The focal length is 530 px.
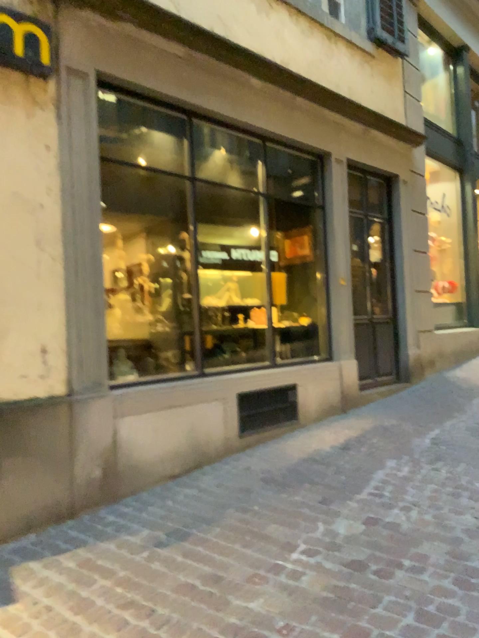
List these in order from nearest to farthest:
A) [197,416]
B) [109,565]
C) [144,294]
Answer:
1. [109,565]
2. [197,416]
3. [144,294]

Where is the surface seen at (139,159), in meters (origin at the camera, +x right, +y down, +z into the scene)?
(-0.78, -1.20, 4.21)

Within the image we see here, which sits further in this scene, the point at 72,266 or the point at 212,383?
the point at 212,383

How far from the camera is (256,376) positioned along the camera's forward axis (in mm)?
4219

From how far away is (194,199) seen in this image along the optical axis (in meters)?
4.01

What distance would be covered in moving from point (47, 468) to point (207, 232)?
2.02m

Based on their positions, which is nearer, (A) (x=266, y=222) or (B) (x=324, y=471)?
(B) (x=324, y=471)

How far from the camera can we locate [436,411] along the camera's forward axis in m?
4.66

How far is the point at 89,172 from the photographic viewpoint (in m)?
3.26

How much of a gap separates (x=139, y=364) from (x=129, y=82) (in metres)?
1.99

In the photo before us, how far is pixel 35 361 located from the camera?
118 inches

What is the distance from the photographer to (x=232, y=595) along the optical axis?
2.18 meters

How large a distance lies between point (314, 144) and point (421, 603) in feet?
13.1

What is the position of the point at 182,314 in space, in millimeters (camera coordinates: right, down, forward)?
(-435, 15, 4129)

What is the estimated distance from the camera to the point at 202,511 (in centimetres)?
302

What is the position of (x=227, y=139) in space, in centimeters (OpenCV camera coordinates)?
(-9, -141, 438)

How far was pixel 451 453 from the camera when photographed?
362cm

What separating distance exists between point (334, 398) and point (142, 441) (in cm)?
209

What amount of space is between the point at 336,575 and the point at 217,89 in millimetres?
3366

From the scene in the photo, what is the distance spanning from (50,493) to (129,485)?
0.53 m

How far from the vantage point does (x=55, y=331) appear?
3074mm

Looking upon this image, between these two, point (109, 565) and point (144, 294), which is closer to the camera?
point (109, 565)

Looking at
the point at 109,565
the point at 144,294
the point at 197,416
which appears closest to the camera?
the point at 109,565
